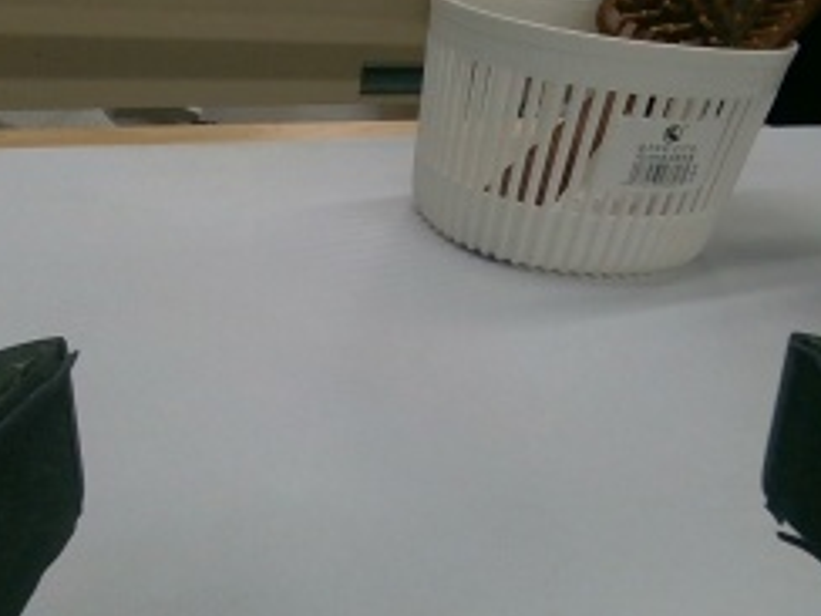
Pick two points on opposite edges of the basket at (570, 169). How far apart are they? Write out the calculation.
Actual size ≈ 14.1 cm
Edge pixels: (429, 54), (728, 193)
Size in pixels = √((728 − 429)² + (193 − 54)²) = 330 px
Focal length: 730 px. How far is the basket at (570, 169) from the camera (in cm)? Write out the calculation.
Depth = focal length × actual size ÷ size in pixels = 730 × 14.1 ÷ 330 = 31.2 cm
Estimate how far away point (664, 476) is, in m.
0.217
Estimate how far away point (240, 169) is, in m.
0.393
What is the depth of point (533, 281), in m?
0.317
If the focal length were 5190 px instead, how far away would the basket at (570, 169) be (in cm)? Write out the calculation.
Depth = focal length × actual size ÷ size in pixels = 5190 × 14.1 ÷ 330 = 221.8 cm
